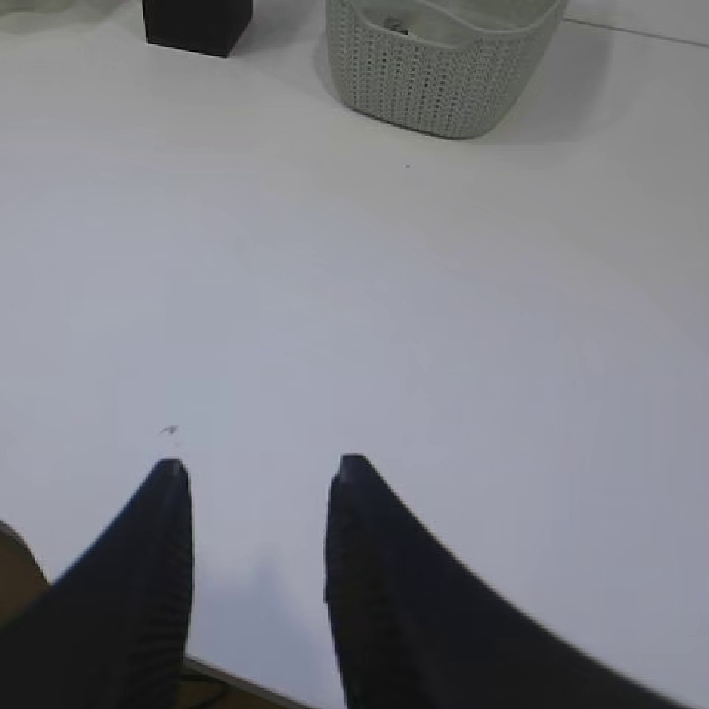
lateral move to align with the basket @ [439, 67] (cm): 12.8 to the right
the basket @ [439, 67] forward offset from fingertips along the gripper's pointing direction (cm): 40.0
